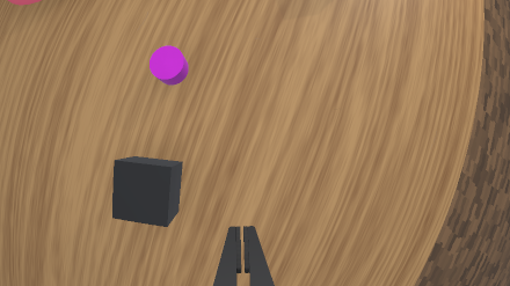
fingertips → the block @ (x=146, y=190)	9.6 centimetres
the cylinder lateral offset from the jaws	Left 5.6 centimetres
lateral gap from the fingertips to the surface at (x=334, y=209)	Right 8.9 centimetres
